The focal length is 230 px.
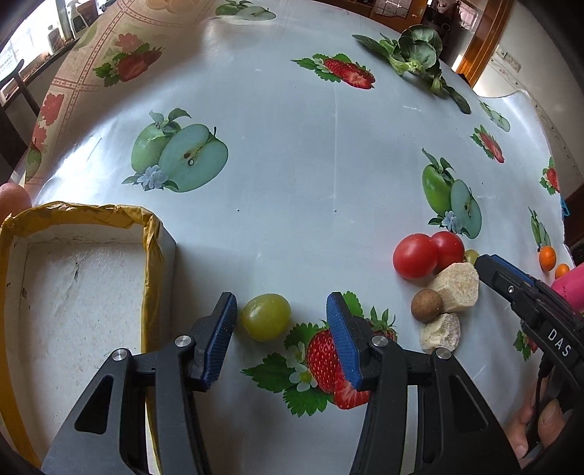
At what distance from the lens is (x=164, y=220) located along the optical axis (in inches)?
5.51

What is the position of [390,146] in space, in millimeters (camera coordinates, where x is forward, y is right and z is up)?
(167, 95, 81)

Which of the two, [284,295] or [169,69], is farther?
[169,69]

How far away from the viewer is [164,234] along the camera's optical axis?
114 mm

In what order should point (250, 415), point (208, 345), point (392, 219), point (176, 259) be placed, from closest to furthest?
point (208, 345) → point (250, 415) → point (176, 259) → point (392, 219)

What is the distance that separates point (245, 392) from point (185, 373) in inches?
2.37

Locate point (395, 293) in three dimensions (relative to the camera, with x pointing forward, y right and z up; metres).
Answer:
(0.135, 0.077, -0.036)

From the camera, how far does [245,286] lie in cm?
13.0

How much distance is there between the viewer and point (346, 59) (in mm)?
193

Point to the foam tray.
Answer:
(78, 292)

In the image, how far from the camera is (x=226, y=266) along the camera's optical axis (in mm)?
133

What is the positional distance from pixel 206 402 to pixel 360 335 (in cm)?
9.5

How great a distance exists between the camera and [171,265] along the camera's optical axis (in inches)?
4.85

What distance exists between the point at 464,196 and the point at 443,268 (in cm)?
10.2

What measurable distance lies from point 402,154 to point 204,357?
0.203 m

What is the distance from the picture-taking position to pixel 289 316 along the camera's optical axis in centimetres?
11.5

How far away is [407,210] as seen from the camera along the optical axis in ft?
0.509

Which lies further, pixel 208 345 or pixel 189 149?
pixel 189 149
